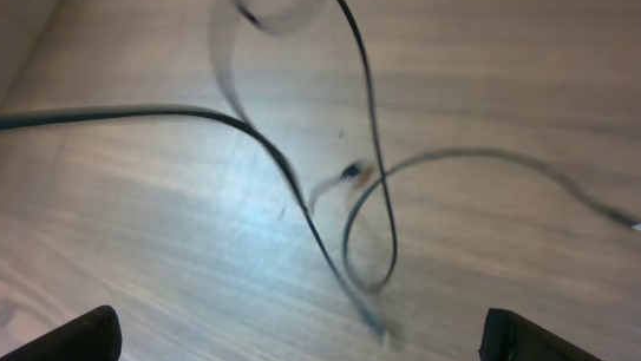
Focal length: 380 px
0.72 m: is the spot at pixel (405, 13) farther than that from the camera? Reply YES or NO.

NO

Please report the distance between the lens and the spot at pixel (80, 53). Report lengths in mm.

735 mm

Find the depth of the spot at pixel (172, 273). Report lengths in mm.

475 mm

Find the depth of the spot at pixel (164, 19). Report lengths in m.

0.671 m

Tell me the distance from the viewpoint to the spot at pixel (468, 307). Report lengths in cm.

34.8 cm

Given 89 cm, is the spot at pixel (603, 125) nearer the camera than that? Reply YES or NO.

YES

